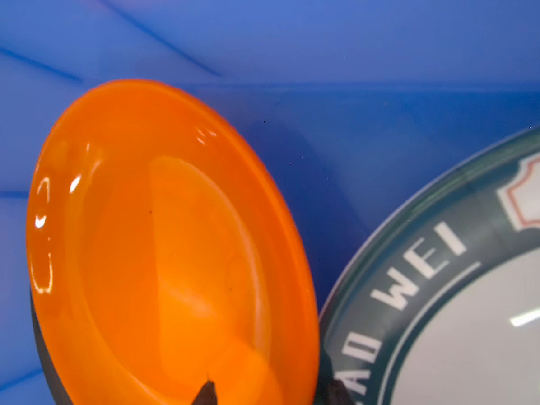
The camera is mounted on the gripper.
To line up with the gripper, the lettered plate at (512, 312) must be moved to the left in this image.
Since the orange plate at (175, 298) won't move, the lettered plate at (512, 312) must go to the left in the image to meet it.
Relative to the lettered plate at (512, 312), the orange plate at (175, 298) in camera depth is farther.
